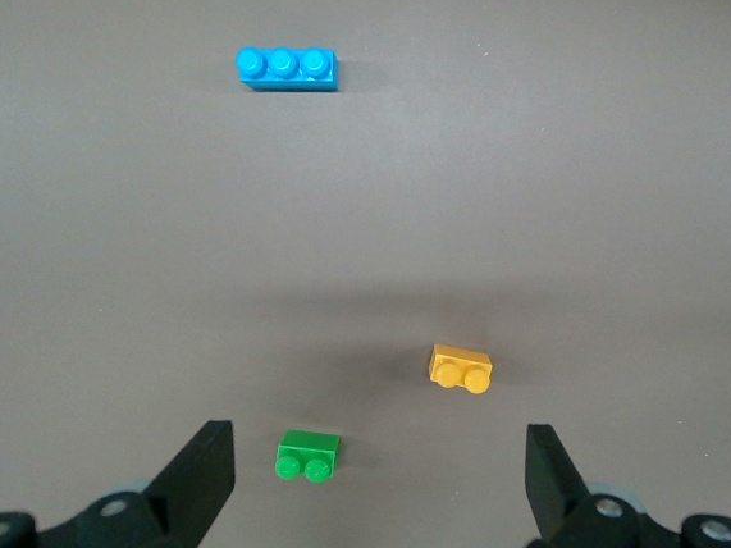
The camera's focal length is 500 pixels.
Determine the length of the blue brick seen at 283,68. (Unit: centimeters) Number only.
9.5

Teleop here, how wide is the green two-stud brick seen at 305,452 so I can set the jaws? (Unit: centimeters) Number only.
6.1

